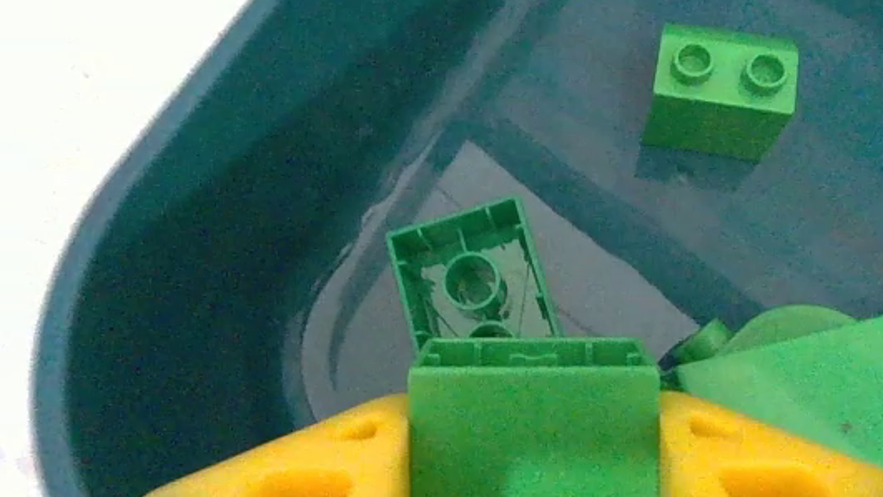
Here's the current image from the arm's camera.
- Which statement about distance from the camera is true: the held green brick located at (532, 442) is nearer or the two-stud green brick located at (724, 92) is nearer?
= the held green brick is nearer
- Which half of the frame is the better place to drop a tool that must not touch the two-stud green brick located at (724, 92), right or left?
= left
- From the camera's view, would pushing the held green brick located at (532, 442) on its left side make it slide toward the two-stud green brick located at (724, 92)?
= yes
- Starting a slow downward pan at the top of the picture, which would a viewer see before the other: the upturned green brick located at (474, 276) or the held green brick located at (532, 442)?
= the upturned green brick
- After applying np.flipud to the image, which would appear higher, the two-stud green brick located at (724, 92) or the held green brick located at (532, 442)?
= the held green brick
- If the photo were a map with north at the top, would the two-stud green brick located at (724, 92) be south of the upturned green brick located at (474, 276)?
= no
